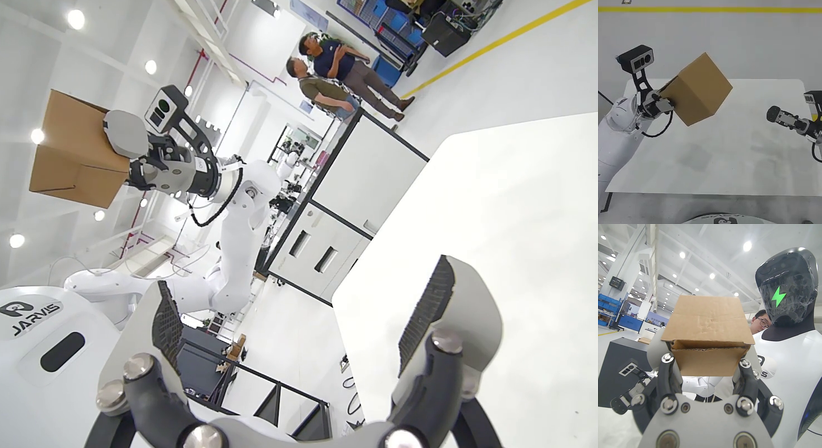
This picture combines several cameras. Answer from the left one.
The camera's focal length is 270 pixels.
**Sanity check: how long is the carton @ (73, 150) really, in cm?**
11.2 centimeters.

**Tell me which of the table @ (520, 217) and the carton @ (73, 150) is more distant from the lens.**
The table.

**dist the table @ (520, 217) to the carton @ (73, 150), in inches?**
22.7 inches.

